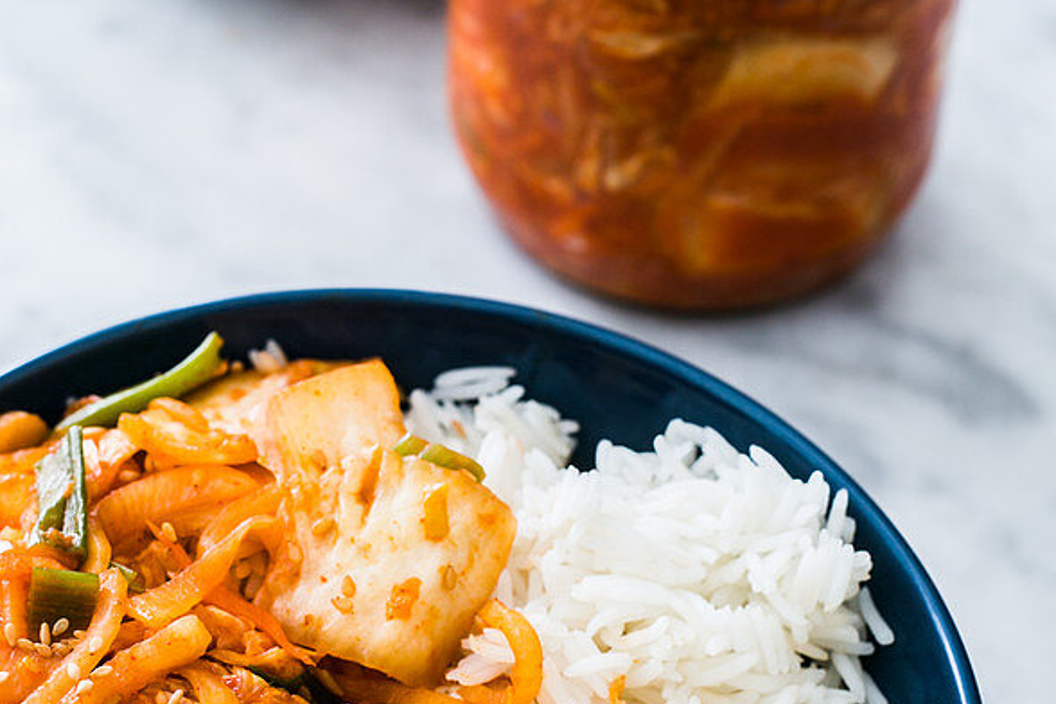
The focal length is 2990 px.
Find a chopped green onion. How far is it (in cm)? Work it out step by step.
Position in the image: (153, 387)
Endpoints: (61, 428), (223, 351)
Apparent size = √((223 - 61)² + (428 - 351)²) = 179 px
Real size ≈ 2.8 cm
Depth = focal length × real size / apparent size = 2990 × 2.8 / 179 = 46.8 cm
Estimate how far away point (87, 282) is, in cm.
56.5
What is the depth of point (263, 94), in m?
0.605
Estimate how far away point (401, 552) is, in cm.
44.6
